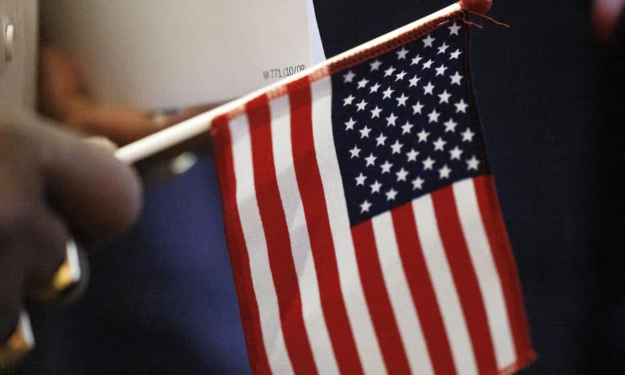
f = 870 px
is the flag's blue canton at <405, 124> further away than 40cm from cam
no

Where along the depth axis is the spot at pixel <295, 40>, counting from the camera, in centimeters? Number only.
26.2

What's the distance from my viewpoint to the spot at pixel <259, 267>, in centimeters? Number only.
26.9

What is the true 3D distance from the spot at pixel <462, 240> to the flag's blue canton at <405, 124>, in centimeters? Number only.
4.2

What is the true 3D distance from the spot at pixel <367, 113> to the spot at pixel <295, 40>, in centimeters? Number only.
3.3

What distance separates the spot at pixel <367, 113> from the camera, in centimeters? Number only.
27.5

